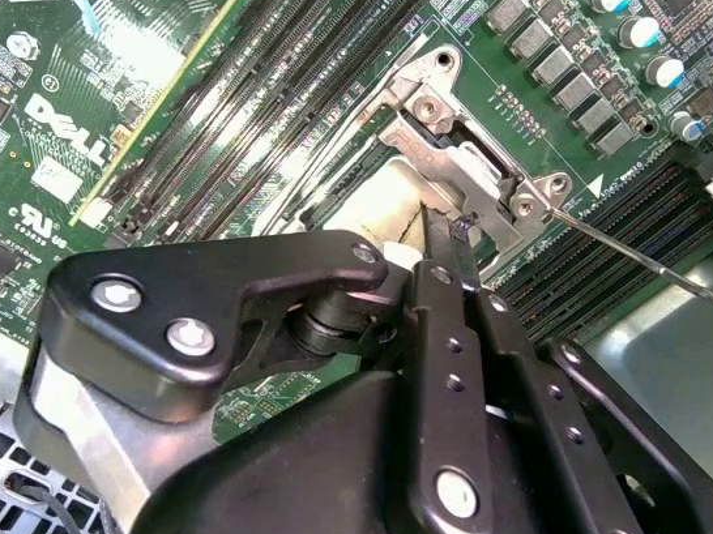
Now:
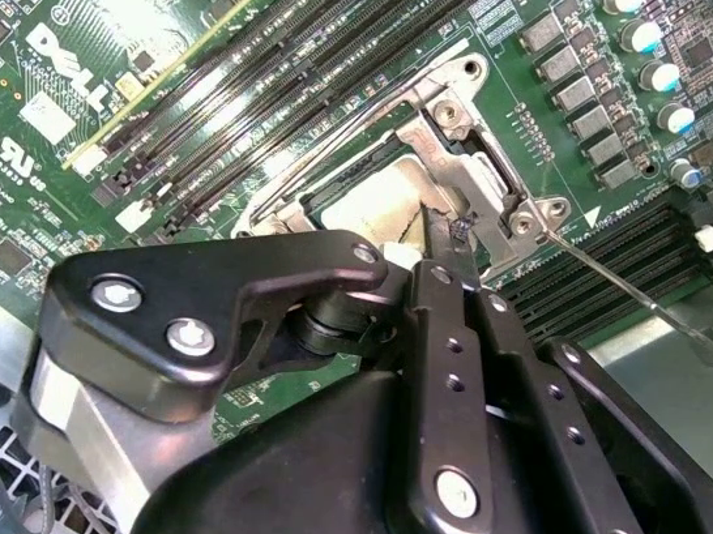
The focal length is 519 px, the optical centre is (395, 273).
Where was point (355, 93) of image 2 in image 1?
[334, 105]
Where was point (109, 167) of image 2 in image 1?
[119, 216]
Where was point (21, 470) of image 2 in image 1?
[92, 509]
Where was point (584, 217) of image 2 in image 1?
[588, 188]
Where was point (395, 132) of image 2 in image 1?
[377, 137]
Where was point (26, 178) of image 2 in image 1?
[48, 238]
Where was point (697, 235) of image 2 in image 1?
[709, 188]
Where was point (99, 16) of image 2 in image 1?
[85, 76]
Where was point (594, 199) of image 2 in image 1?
[595, 168]
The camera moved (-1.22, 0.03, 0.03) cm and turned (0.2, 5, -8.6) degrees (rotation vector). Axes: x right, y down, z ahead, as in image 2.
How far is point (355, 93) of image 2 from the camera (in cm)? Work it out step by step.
In image 1: (334, 105)
Lens distortion: small
Without the rotation = (334, 105) rotated by (-0.2, -5, 8.6) degrees = (314, 94)
Disparity in x = 314 - 355 = -41 px
Pixels from centre = 314 - 395 = -81 px
Depth = (focal length * move right - pixels from centre * move ahead) / disparity = (519 * (-1.22) - (-81) * 0.03) / (-41) = (-633.18 - (-2.43)) / (-41) = -630.75 / (-41) = 15.4 cm
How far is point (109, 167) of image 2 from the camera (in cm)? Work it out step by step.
In image 1: (119, 216)
Lens distortion: small
Without the rotation = (119, 216) rotated by (-0.2, -5, 8.6) degrees = (71, 169)
Disparity in x = 71 - 109 = -38 px
Pixels from centre = 71 - 395 = -324 px
Depth = (focal length * move right - pixels from centre * move ahead) / disparity = (519 * (-1.22) - (-324) * 0.03) / (-38) = (-633.18 - (-9.72)) / (-38) = -623.46 / (-38) = 16.4 cm
